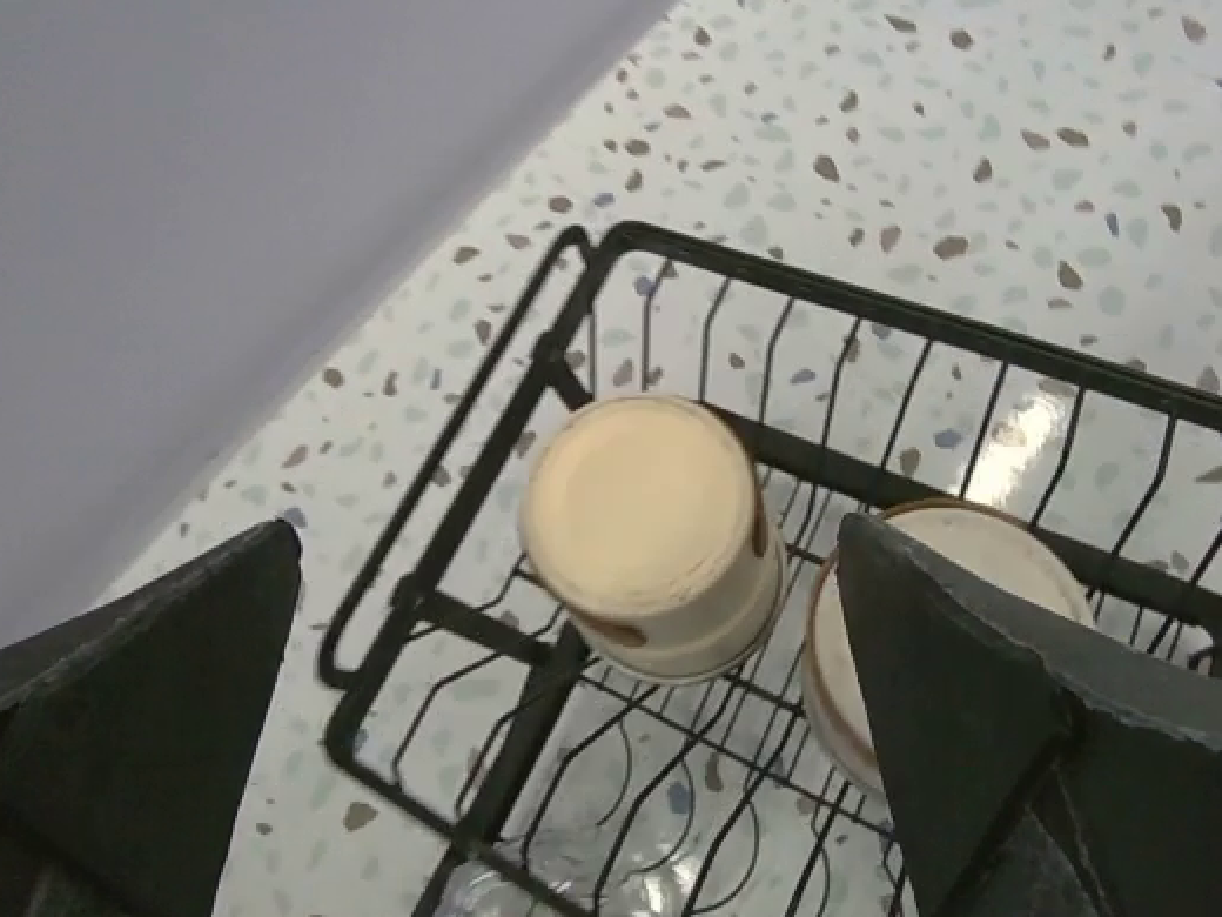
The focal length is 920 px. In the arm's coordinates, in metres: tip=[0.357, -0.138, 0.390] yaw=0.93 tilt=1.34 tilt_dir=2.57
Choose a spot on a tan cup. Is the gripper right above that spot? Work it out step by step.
Tan cup: pixel (647, 534)
Going straight down, the gripper lands at: (790, 758)
Error right in the image ≈ -0.008 m
Error up in the image ≈ 0.029 m
Image right, in the arm's axes = (cos(yaw), sin(yaw)) = (cos(0.93), sin(0.93)) = (0.598, 0.802)
Image up, in the arm's axes = (-sin(yaw), cos(yaw)) = (-0.802, 0.598)
Move = error right × image right + error up × image up = -0.008 × (0.598, 0.802) + 0.029 × (-0.802, 0.598) = (-0.028, 0.011) m
Goal = tip + move = (0.357, -0.138) + (-0.028, 0.011) = (0.329, -0.127) m
Distance to move = √((-0.028)² + 0.011²) = 0.030 m
Lined up (within 0.02 m)? 0.030 ≥ 0.02, so no
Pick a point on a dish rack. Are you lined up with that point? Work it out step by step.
Dish rack: pixel (868, 400)
Going straight down, the gripper lands at: (790, 758)
Error right in the image ≈ 0.064 m
Error up in the image ≈ 0.196 m
Image right, in the arm's axes = (cos(yaw), sin(yaw)) = (cos(0.93), sin(0.93)) = (0.598, 0.802)
Image up, in the arm's axes = (-sin(yaw), cos(yaw)) = (-0.802, 0.598)
Move = error right × image right + error up × image up = 0.064 × (0.598, 0.802) + 0.196 × (-0.802, 0.598) = (-0.119, 0.169) m
Goal = tip + move = (0.357, -0.138) + (-0.119, 0.169) = (0.238, 0.031) m
Distance to move = √((-0.119)² + 0.169²) = 0.207 m
Lined up (within 0.02 m)? 0.207 ≥ 0.02, so no
